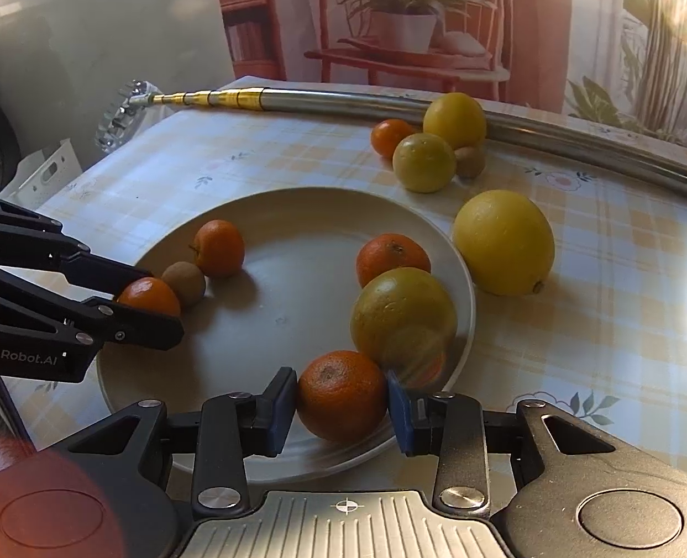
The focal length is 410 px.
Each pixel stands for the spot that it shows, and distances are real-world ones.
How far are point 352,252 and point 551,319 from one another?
12.5cm

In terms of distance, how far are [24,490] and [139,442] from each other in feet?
0.092

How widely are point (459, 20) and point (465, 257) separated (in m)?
0.663

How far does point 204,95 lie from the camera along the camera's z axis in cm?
51.7

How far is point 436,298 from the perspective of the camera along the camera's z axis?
0.168 m

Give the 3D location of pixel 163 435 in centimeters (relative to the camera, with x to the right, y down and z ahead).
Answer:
(-4.1, 3.6, 8.3)

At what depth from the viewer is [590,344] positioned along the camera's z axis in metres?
0.192

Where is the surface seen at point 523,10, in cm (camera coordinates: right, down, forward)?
(32.0, -47.7, 56.9)

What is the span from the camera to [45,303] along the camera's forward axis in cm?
13.1

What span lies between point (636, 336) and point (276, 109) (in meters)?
0.444

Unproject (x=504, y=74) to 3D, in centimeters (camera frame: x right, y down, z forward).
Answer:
(30.8, -39.2, 67.7)

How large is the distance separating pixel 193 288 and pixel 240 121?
0.307m

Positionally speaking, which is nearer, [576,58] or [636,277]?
[636,277]

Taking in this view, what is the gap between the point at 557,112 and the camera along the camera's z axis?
665 mm

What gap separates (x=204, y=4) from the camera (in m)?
1.017

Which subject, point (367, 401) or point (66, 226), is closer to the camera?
point (367, 401)

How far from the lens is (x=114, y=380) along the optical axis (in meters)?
0.178

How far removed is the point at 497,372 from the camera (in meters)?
0.189

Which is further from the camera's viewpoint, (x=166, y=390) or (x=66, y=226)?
(x=66, y=226)

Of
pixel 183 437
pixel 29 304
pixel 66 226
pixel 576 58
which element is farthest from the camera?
pixel 576 58

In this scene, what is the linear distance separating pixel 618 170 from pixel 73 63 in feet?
4.960

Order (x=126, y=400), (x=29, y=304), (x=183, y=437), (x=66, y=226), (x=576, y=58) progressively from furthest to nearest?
(x=576, y=58)
(x=66, y=226)
(x=126, y=400)
(x=29, y=304)
(x=183, y=437)

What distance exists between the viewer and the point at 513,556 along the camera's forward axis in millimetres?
43
